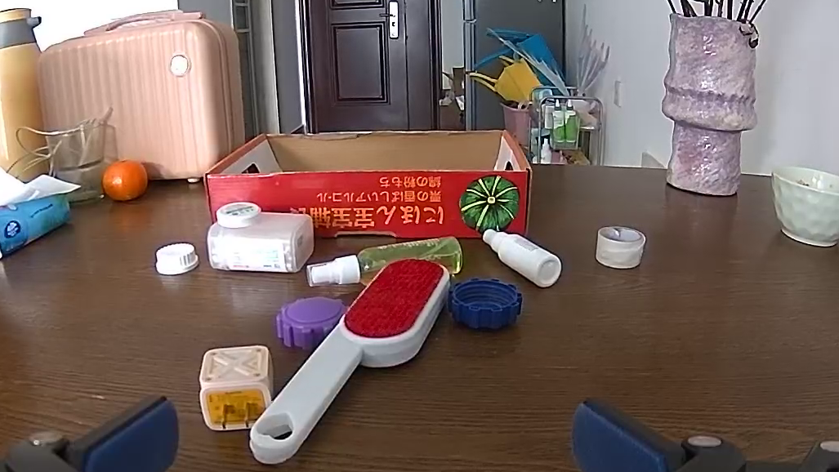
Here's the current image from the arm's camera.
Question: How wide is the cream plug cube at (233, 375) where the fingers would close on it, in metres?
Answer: 0.040 metres

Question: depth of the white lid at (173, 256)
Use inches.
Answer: 21.6 inches

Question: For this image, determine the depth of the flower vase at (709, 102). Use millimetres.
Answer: 688 millimetres

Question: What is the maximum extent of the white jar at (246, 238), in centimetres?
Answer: 9.5 centimetres

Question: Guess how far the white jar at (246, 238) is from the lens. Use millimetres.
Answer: 529 millimetres

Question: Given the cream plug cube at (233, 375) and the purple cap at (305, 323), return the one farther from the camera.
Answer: The purple cap

